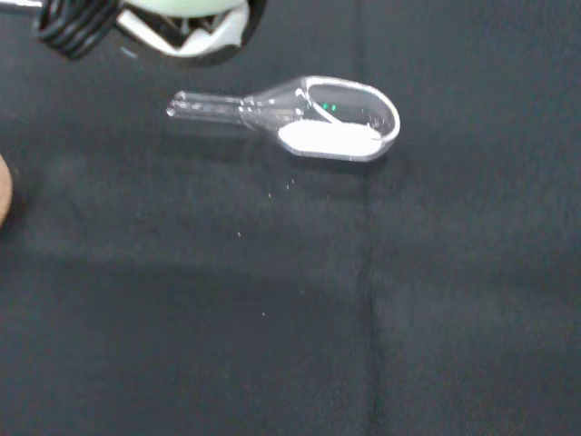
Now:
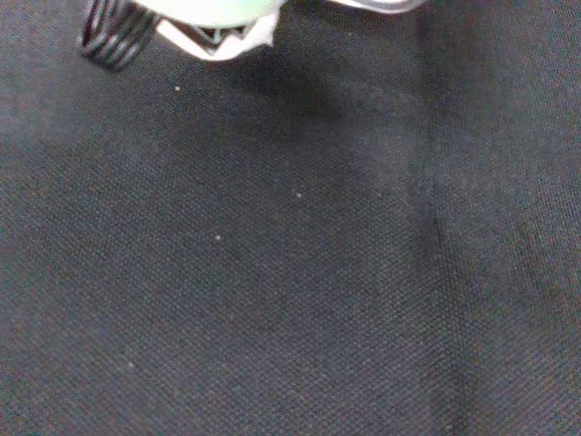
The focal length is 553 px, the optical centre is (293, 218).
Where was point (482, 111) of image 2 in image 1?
[397, 241]
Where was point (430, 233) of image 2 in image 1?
[367, 310]
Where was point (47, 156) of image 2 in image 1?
[177, 274]
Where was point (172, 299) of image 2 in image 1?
[242, 345]
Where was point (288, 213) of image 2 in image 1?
[296, 301]
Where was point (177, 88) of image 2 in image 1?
[238, 233]
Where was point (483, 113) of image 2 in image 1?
[398, 243]
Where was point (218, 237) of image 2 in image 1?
[263, 314]
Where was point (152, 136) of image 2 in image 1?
[227, 261]
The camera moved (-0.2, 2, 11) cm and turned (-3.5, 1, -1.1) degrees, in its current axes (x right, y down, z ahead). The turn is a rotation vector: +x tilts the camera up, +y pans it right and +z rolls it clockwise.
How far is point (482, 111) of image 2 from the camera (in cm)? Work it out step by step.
Match in image 1: (397, 241)
Lens distortion: small
Without the rotation = (397, 241) rotated by (3.5, -1, 1.1) degrees = (387, 209)
Shift in y = 209 − 111 = 98 px
Pixels from centre = 209 − 218 = -9 px
Depth = (focal length × move down − pixels from centre × move ahead) ÷ shift = (553 × 2 − (-9) × 11) ÷ 98 = (1106 − (-99)) ÷ 98 = 1205 ÷ 98 = 12.3 cm
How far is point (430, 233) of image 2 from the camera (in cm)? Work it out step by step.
Match in image 1: (367, 310)
Lens distortion: small
Without the rotation = (367, 310) rotated by (3.5, -1, 1.1) degrees = (355, 277)
Shift in x = 355 − 430 = -75 px
Pixels from centre = 355 − 293 = 62 px
Depth = (focal length × move right − pixels from centre × move ahead) ÷ shift = (553 × (-0.2) − 62 × 11) ÷ (-75) = (-110.6 − 682) ÷ (-75) = -792.6 ÷ (-75) = 10.6 cm
